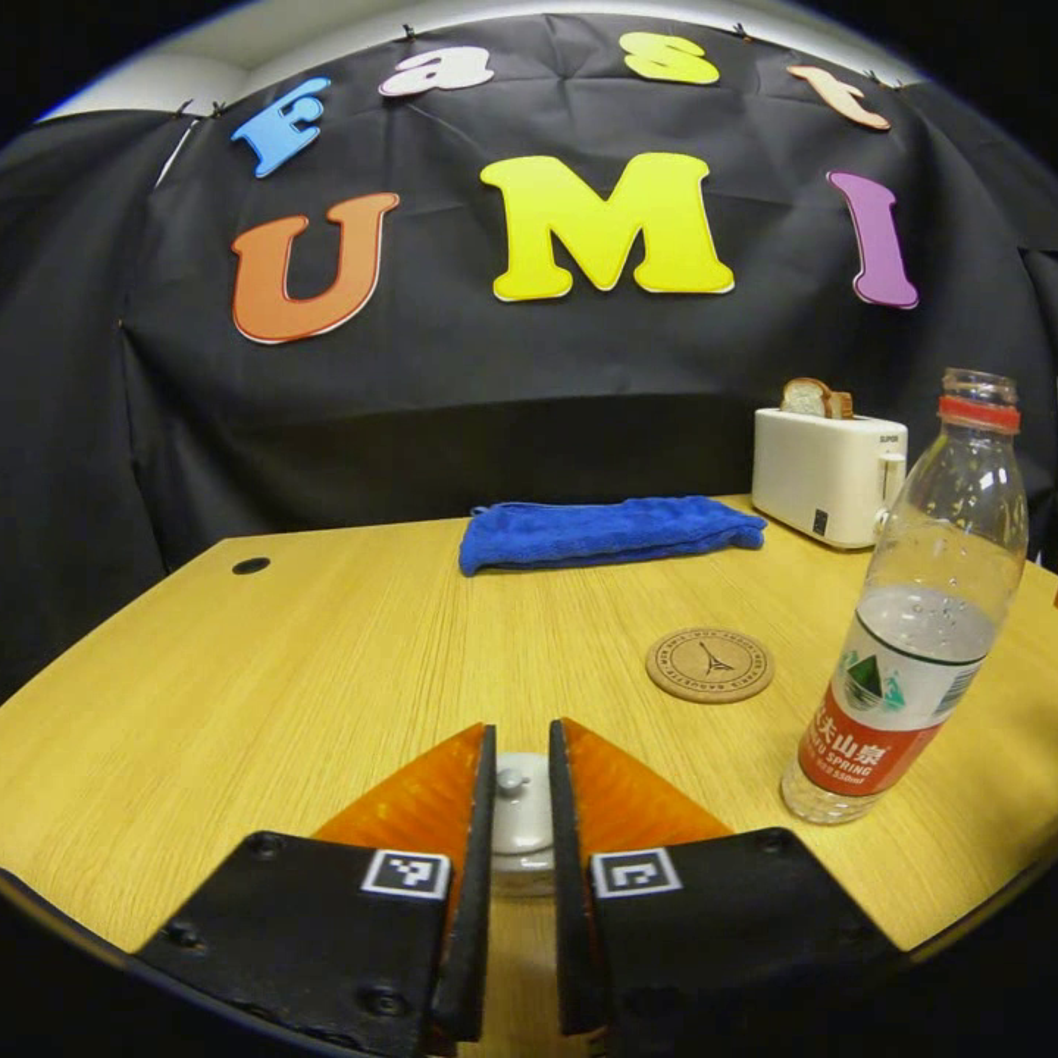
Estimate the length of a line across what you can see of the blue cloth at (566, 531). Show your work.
Real span ≈ 33.9 cm
Opposite edges: (461, 541), (754, 516)
Span in the image = √((754 − 461)² + (541 − 516)²) = 294 px
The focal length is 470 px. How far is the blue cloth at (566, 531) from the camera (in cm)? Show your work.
Distance from the camera = focal length × real span / span in the image = 470 × 33.9 / 294 = 54.2 cm
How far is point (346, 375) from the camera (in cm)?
60.6
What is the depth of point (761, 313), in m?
0.519
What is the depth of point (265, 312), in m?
0.580
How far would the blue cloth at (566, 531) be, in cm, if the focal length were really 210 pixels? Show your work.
Distance from the camera = focal length × real span / span in the image = 210 × 33.9 / 294 = 24.2 cm
